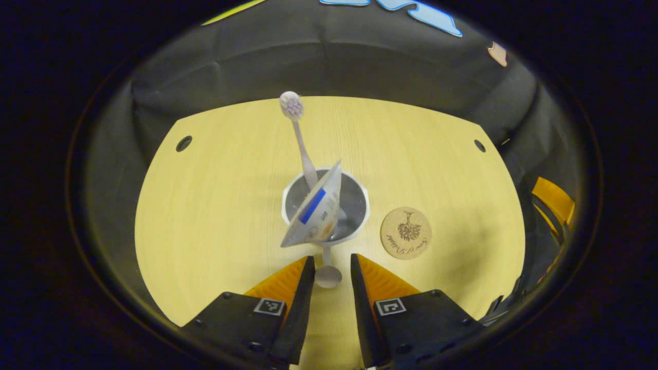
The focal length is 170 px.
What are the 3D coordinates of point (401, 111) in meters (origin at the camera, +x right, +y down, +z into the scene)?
(0.179, -0.211, 0.336)

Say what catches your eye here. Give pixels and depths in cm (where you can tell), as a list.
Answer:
- toothpaste tube [316,208]
- round cork coaster [406,232]: 20.6 cm
- toothbrush [300,139]
- pale wooden desk [216,205]: 20.2 cm
- thin stem [327,256]
- white-rimmed cup [354,203]

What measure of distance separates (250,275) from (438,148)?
0.428 metres

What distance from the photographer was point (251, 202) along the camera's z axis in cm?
20.9

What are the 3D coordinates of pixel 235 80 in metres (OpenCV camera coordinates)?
(-0.235, -0.302, 0.271)

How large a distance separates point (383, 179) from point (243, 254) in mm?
235

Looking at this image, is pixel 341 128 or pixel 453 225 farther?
pixel 341 128

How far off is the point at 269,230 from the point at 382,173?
19.0 centimetres

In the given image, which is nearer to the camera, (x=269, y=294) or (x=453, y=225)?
(x=269, y=294)

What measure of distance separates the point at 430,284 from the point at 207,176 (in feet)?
1.359

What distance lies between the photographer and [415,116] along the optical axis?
1.093 ft

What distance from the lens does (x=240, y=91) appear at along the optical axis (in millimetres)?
308

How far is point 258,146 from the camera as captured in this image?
0.256 metres

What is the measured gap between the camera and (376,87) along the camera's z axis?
1.077 ft

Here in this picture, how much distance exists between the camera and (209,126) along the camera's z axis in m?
0.283

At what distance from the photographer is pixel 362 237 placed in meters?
0.201

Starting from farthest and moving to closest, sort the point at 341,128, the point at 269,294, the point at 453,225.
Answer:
the point at 341,128
the point at 453,225
the point at 269,294

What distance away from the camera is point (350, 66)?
0.892 feet
